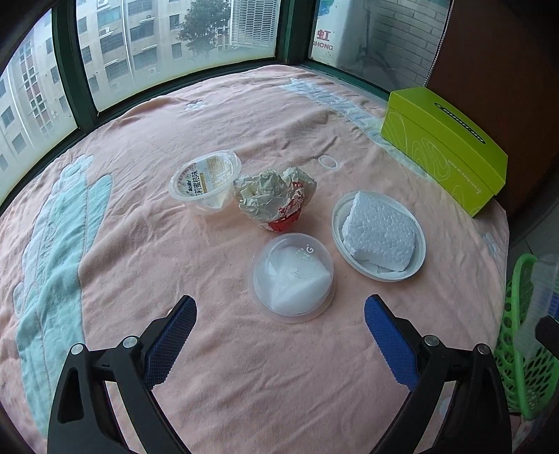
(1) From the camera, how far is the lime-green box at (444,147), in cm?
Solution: 21.4 cm.
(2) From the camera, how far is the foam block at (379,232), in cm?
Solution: 15.6 cm.
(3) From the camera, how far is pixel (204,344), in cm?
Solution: 13.5 cm.
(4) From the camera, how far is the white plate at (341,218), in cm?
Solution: 18.3 cm.
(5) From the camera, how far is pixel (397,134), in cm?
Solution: 27.3 cm.
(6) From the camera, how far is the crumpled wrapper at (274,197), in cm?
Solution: 15.2 cm.
